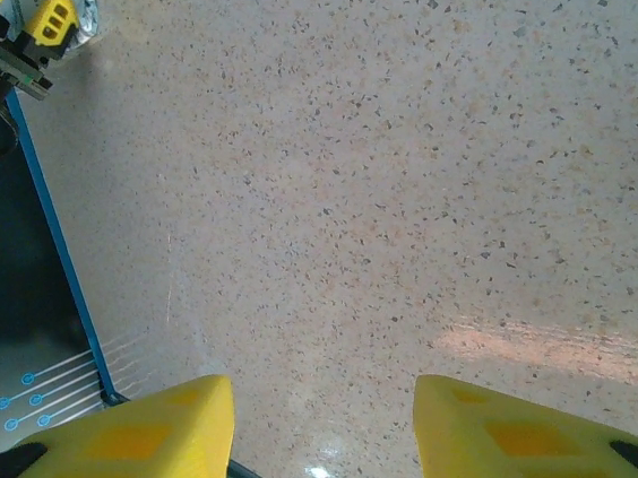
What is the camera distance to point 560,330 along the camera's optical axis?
0.19 metres

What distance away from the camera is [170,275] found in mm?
432

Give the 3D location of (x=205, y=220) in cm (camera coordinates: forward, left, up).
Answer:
(35.8, 9.2, 1.5)

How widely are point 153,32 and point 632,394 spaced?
1.212ft

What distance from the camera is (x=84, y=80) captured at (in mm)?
437

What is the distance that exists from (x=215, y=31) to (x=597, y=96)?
0.743ft

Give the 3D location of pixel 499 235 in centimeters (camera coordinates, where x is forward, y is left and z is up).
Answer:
(19.7, -8.0, 0.2)

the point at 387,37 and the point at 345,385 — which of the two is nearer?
the point at 387,37

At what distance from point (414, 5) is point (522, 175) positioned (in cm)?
8.8

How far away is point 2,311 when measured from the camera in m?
0.65

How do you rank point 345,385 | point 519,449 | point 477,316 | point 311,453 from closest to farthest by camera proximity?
point 519,449 → point 477,316 → point 345,385 → point 311,453

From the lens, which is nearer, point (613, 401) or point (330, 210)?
point (613, 401)

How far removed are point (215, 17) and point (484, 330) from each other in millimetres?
247

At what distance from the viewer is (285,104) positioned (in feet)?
0.86

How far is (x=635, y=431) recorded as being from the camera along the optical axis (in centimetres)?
18.3

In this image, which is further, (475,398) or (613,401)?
(613,401)

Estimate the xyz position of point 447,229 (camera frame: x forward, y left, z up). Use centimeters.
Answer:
(21.4, -6.2, 0.4)

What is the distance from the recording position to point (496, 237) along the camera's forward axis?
0.20 m

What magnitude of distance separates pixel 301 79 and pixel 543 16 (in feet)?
0.42

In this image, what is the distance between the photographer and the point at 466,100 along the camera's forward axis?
18.9 cm

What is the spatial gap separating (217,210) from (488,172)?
0.21m

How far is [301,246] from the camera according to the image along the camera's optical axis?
289 millimetres

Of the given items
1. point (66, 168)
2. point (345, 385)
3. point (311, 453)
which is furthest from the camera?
point (66, 168)
